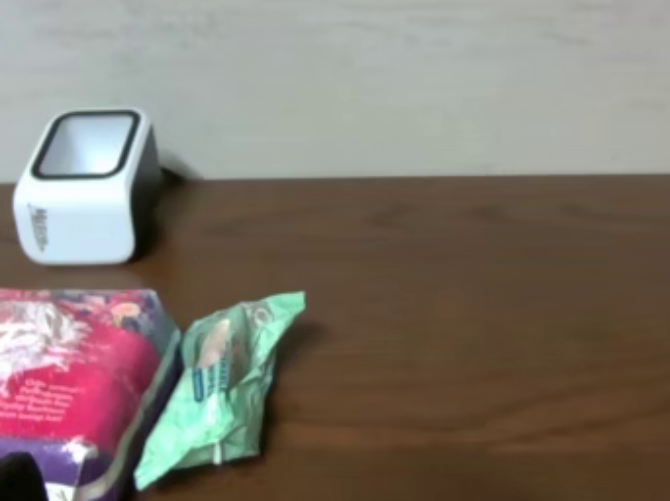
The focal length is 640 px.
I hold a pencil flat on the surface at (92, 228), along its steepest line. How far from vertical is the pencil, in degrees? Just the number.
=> 1
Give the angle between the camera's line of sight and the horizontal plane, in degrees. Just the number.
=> 30
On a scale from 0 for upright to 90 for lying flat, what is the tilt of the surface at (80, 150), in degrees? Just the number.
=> 67
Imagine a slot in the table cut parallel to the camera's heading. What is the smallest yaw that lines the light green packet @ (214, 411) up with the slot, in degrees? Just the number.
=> 15
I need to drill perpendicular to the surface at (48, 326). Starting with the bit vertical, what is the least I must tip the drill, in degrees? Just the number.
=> 5
